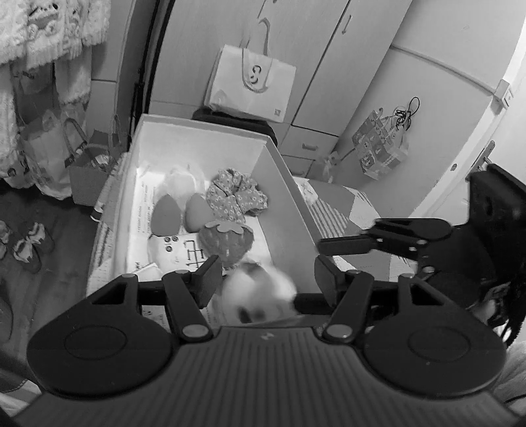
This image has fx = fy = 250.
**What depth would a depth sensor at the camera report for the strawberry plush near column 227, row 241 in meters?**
0.264

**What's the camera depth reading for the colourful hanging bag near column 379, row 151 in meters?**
0.927

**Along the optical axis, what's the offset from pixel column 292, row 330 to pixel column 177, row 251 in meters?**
0.210

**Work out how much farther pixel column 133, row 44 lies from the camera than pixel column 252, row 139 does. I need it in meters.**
0.428

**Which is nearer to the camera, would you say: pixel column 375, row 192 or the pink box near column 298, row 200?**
pink box near column 298, row 200

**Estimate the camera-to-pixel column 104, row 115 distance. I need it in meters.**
0.925

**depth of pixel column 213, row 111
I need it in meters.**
0.888

